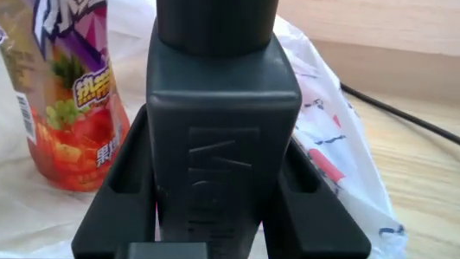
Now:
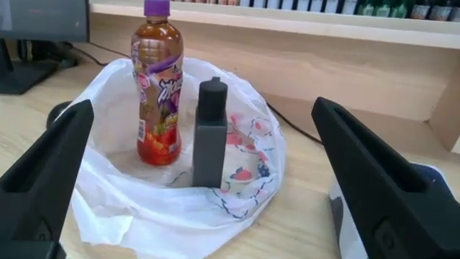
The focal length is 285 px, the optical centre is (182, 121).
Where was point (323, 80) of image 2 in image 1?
[382, 8]
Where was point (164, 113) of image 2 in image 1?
[66, 70]
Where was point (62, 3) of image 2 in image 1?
out of view
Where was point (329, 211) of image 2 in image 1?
out of view
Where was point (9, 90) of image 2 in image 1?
out of view
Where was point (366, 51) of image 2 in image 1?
out of view
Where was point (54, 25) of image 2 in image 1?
out of view
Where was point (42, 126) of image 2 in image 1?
out of view
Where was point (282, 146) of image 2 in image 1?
[359, 139]
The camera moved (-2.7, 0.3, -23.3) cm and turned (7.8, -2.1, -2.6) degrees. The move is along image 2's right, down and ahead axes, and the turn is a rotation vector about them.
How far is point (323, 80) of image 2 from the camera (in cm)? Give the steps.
Match in image 1: (382, 8)
Lens distortion: small
With the camera's turn undone = (382, 8) rotated by (-7.8, 2.1, 2.6) degrees = (393, 58)
Disparity in x = 393 - 323 = 70 px
Pixels from centre = 393 - 182 = 211 px
Depth = (focal length * move right - pixels from centre * move ahead) / disparity = (285 * (-2.7) - 211 * (-23.3)) / 70 = (-769.5 - (-4916.3)) / 70 = 4146.8 / 70 = 59.2 cm
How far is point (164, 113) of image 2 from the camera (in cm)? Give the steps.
Match in image 1: (66, 70)
Lens distortion: small
With the camera's turn undone = (66, 70) rotated by (-7.8, 2.1, 2.6) degrees = (81, 105)
Disparity in x = 81 - 164 = -83 px
Pixels from centre = 81 - 182 = -101 px
Depth = (focal length * move right - pixels from centre * move ahead) / disparity = (285 * (-2.7) - (-101) * (-23.3)) / (-83) = (-769.5 - 2353.3) / (-83) = -3122.8 / (-83) = 37.6 cm
